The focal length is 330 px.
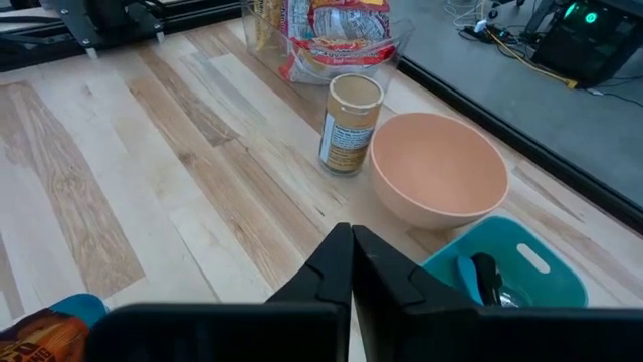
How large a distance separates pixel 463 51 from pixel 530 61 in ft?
1.73

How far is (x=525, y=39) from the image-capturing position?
267.5 cm

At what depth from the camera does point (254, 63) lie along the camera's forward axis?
549 millimetres

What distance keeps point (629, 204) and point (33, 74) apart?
0.84m

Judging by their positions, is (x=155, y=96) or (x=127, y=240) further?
(x=155, y=96)

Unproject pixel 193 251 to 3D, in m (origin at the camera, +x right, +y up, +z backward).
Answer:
(-0.129, -0.069, -0.327)

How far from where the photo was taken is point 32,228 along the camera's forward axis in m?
0.32

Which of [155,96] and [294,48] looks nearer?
[294,48]

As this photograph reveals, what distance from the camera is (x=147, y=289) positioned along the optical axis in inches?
11.78

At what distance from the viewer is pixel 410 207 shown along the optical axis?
311 mm

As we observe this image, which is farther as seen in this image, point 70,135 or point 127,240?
point 70,135

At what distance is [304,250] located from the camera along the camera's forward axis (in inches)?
13.47

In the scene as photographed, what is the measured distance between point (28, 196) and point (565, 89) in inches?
114.14

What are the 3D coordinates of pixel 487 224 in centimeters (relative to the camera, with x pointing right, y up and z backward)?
(16.6, -4.1, -32.5)

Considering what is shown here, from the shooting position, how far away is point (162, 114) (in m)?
0.45

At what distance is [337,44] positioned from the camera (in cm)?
43.9

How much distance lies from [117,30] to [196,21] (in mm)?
138
